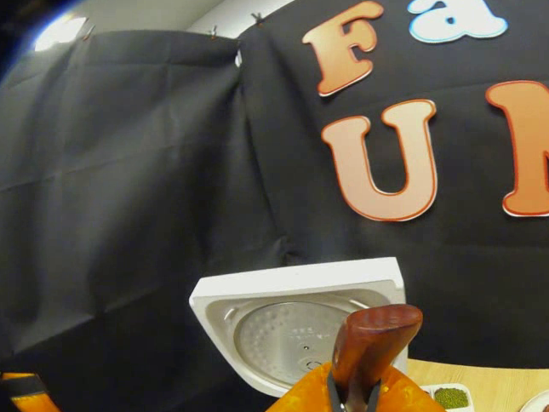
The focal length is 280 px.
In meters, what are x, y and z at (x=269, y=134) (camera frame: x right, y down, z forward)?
(-0.026, -0.259, 0.858)

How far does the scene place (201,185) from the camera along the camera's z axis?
2.528 feet

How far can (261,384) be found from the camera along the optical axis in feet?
0.88

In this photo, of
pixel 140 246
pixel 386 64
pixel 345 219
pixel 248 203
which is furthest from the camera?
pixel 248 203

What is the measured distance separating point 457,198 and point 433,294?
27.4 cm

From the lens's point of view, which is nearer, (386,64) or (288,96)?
(386,64)

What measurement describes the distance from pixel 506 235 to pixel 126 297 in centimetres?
87.6

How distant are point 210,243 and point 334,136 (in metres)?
0.47

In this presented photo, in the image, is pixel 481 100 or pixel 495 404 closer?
pixel 495 404

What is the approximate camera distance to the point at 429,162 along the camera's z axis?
1.675 feet

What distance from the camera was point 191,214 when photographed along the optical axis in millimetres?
734

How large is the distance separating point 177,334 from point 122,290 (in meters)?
0.20

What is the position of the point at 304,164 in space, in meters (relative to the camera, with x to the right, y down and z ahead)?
(0.084, -0.138, 0.795)

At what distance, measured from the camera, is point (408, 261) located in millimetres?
584

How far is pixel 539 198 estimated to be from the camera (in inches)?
13.24

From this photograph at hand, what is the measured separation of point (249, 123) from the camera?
91.0cm

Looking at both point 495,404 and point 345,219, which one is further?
point 345,219

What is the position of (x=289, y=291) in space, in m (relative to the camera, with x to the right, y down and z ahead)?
(0.011, 0.080, 0.217)

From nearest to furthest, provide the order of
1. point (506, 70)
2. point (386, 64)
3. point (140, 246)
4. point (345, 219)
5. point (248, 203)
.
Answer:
1. point (506, 70)
2. point (386, 64)
3. point (140, 246)
4. point (345, 219)
5. point (248, 203)

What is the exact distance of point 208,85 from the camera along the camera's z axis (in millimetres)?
825

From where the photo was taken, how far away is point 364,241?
679mm

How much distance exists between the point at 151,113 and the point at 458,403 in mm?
1066

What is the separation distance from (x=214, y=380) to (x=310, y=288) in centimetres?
70.9
